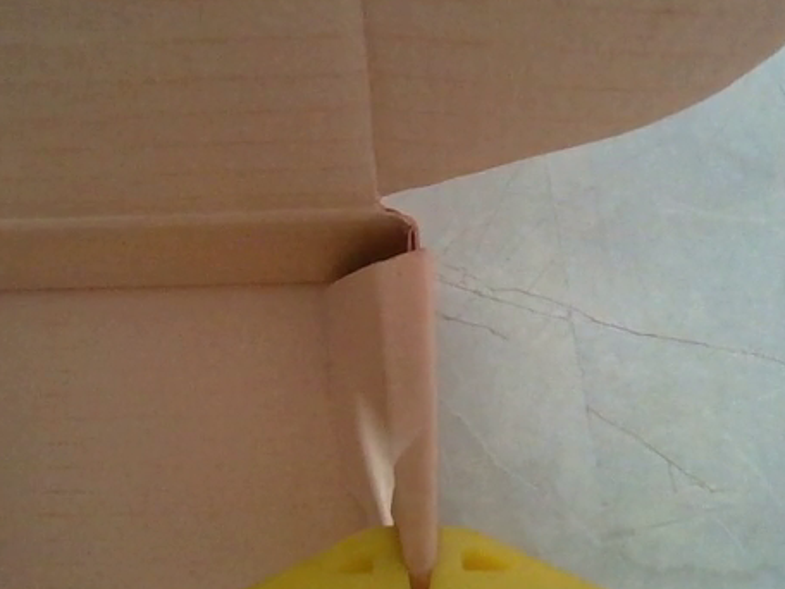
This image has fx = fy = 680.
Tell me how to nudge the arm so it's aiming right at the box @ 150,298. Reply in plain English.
Correction is 4.8 cm to the left and 2.0 cm up.
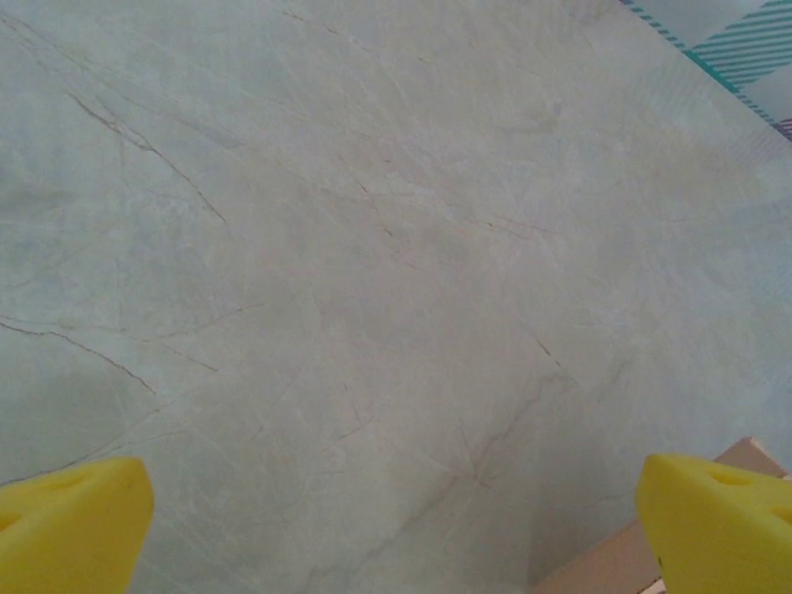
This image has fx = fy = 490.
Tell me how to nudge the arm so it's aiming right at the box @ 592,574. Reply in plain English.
Correction is 7.0 cm to the right and 8.7 cm down.
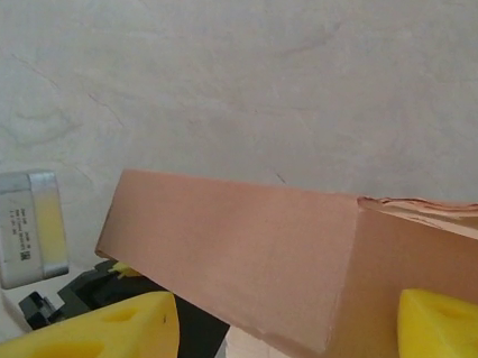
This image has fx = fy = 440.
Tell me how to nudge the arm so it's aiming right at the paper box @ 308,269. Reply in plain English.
Correction is 0.5 cm to the right and 0.3 cm up.
